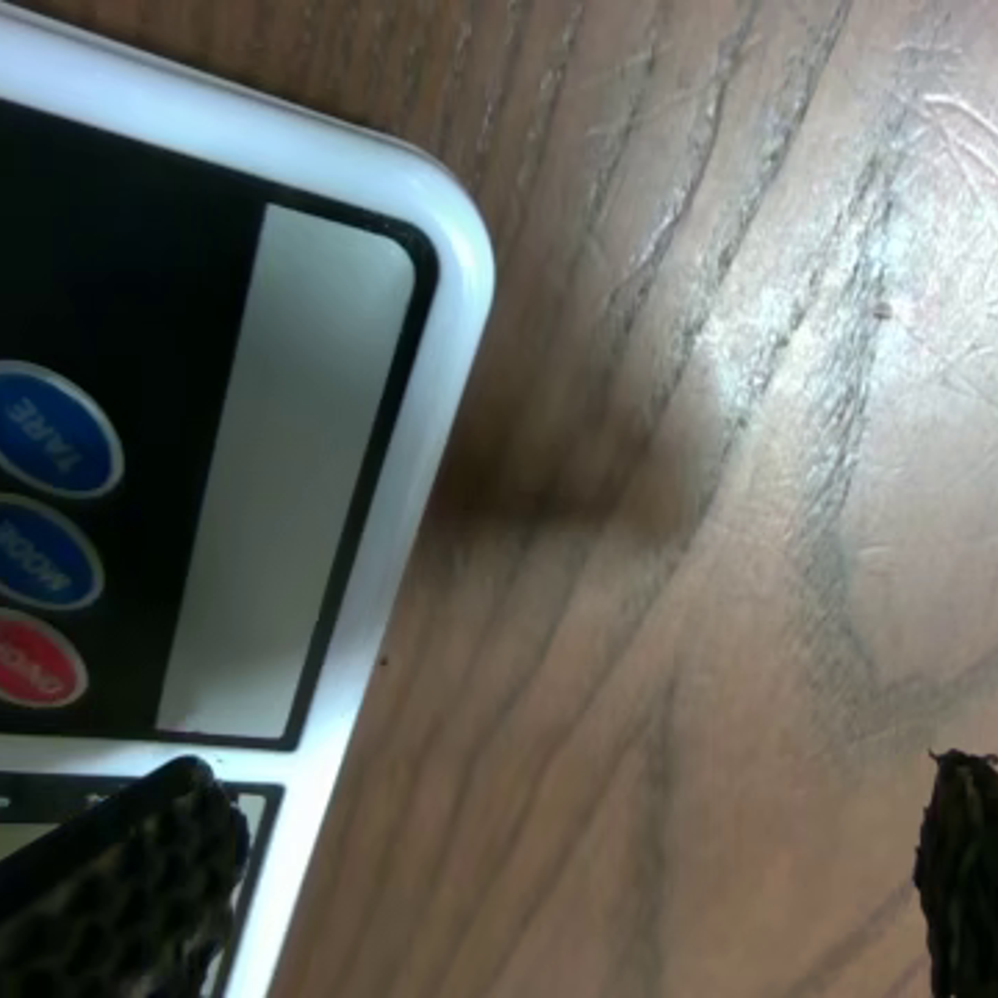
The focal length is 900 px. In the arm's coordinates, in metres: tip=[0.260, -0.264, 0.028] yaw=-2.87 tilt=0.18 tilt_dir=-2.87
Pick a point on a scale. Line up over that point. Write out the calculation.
Scale: at (95, 292)
Spot straight below the gripper: (537, 621)
Gap right in the image ≈ -0.041 m
Gap up in the image ≈ 0.054 m
Image right, in the arm's axes = (cos(yaw), sin(yaw)) = (cos(-2.87), sin(-2.87)) = (-0.963, -0.268)
Image up, in the arm's axes = (-sin(yaw), cos(yaw)) = (0.268, -0.963)
Move = gap right · image right + gap up · image up = -0.041 · (-0.963, -0.268) + 0.054 · (0.268, -0.963) = (0.054, -0.041) m
Goal = tip + move = (0.260, -0.264) + (0.054, -0.041) = (0.314, -0.305) m
Distance to move = √(0.054² + (-0.041)²) = 0.068 m
Already lined up (within 0.02 m)? 0.068 ≥ 0.02, so no
